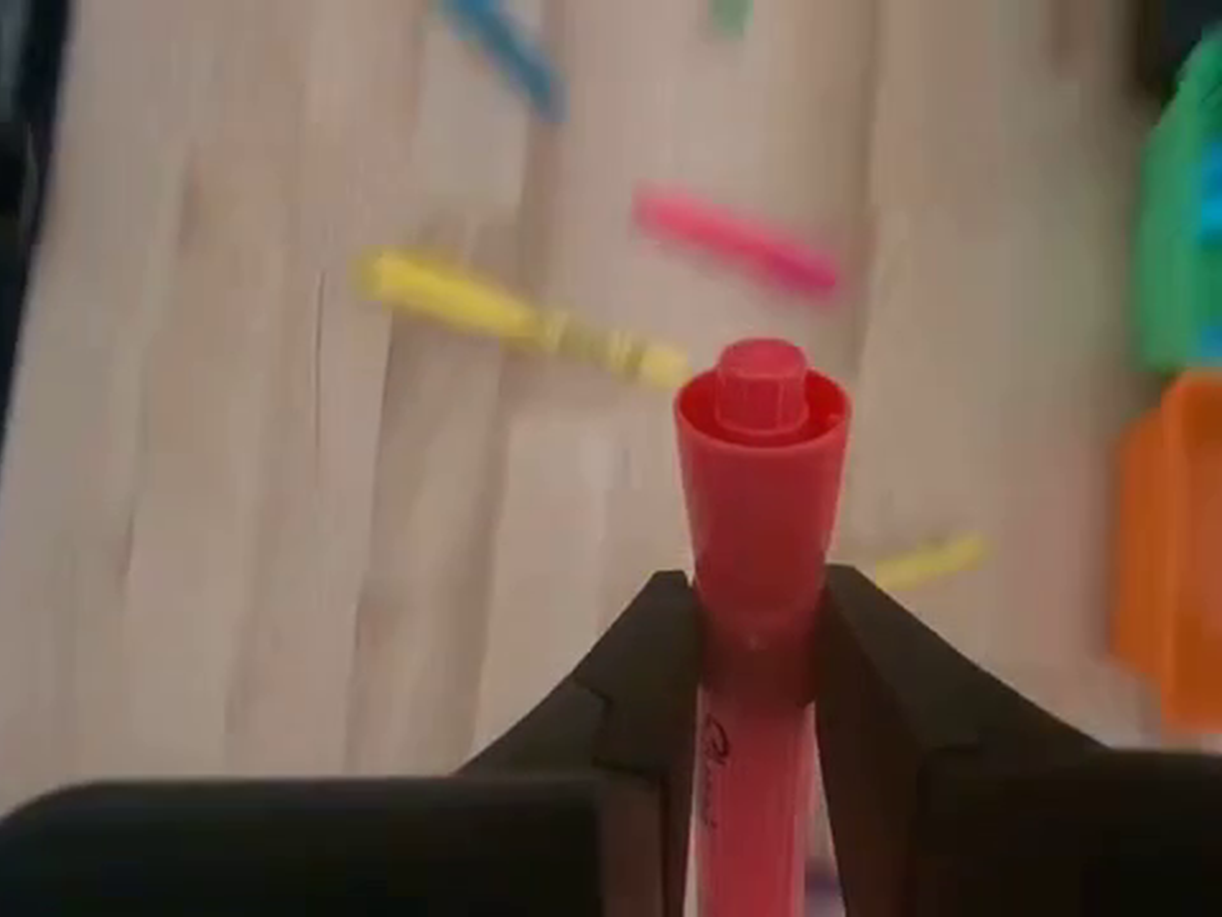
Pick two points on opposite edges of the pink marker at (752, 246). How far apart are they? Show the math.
True size ≈ 8.7 cm
Endpoints: (636, 198), (836, 281)
Size in pixels = √((836 - 636)² + (281 - 198)²) = 217 px
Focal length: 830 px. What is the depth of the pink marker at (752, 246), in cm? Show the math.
Depth = focal length · true size / size in pixels = 830 · 8.7 / 217 = 33.3 cm
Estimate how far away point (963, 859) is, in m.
0.057
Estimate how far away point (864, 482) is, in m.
0.320
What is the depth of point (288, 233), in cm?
33.2
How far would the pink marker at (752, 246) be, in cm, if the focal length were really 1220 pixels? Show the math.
Depth = focal length · true size / size in pixels = 1220 · 8.7 / 217 = 48.9 cm
